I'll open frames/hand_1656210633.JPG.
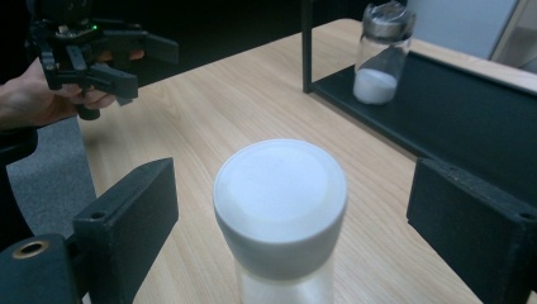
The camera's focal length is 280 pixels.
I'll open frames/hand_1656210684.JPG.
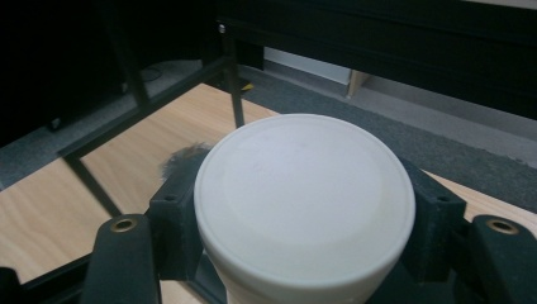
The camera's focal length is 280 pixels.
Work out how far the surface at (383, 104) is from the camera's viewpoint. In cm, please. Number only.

165.2

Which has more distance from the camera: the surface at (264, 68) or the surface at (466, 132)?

surface at (264, 68)

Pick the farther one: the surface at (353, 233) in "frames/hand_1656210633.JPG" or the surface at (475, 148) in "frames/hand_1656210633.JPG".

surface at (475, 148) in "frames/hand_1656210633.JPG"

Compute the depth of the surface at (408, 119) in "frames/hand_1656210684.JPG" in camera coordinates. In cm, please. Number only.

154.0

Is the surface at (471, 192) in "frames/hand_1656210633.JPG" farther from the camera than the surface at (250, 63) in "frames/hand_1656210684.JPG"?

no

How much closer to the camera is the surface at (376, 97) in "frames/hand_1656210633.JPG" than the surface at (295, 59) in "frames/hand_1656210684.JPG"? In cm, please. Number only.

141.9

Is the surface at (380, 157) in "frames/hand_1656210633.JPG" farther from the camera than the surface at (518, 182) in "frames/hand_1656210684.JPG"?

no

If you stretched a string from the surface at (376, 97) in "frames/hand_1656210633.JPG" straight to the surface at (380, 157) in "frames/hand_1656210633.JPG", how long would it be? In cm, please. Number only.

10.2

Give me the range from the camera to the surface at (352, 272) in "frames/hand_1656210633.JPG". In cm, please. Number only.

23.3

